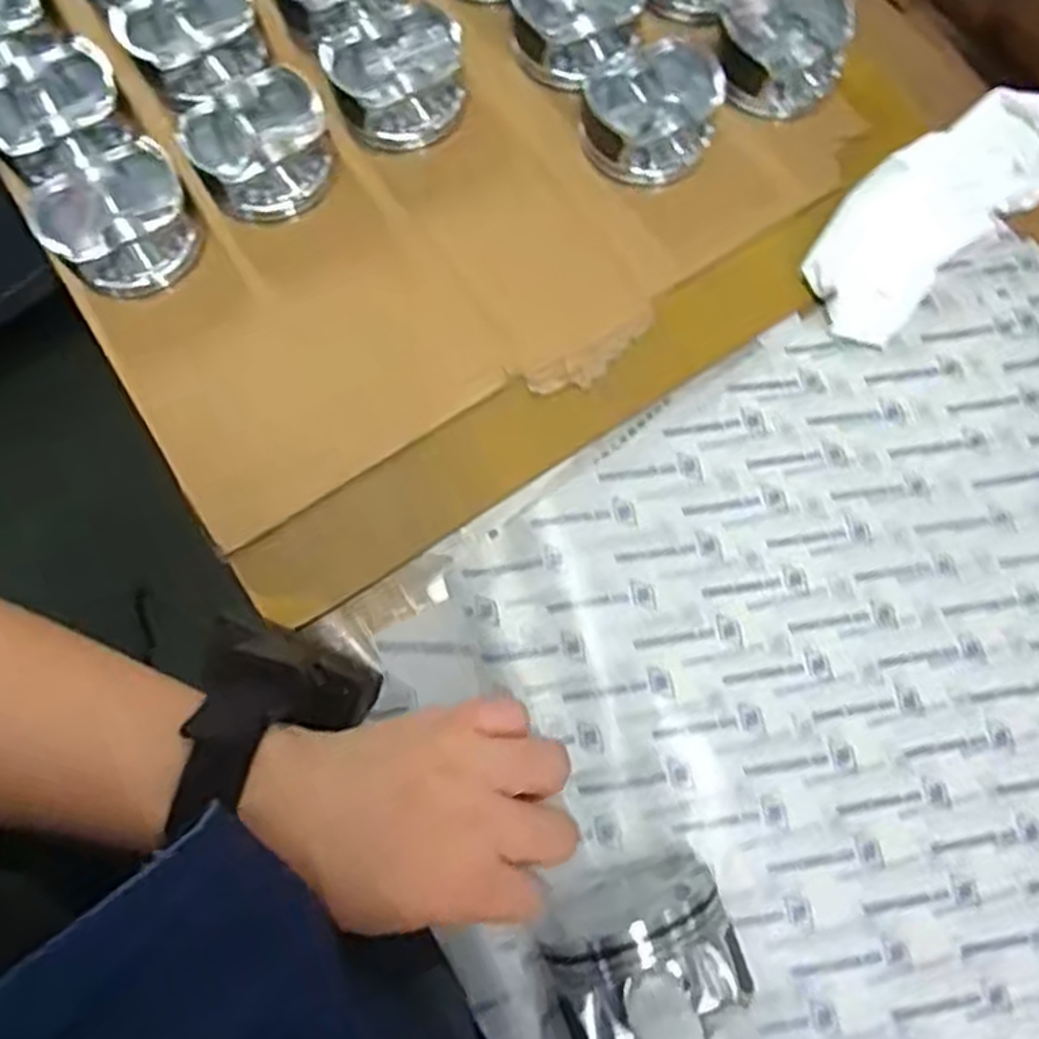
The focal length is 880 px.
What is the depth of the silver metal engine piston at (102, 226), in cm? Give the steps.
Endpoints: (47, 253), (184, 187)
True size ≈ 8.8 cm
Size in the image = sqrt((184 - 47)^2 + (253 - 187)^2) = 152 px
Depth = focal length * true size / size in the image = 880 * 8.8 / 152 = 50.9 cm
